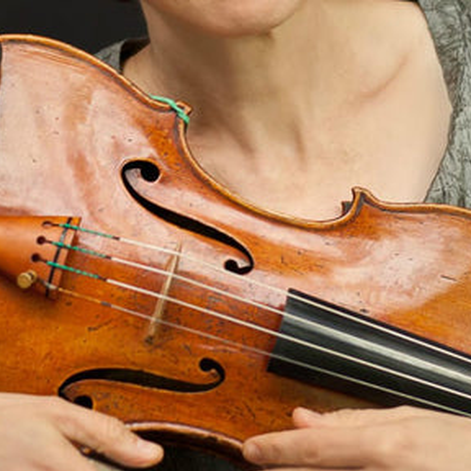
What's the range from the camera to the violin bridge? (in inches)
The violin bridge is at a depth of 30.3 in.
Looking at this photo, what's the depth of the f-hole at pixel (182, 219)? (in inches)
The f-hole at pixel (182, 219) is at a depth of 31.1 in.
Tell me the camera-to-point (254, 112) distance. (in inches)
The depth of point (254, 112) is 35.3 in.
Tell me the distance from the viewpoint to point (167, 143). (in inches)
From where the picture was taken, point (167, 143) is about 31.5 in away.
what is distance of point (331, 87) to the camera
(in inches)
The estimated depth of point (331, 87) from the camera is 35.6 in.
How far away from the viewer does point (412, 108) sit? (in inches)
Point (412, 108) appears at a camera distance of 35.7 in.
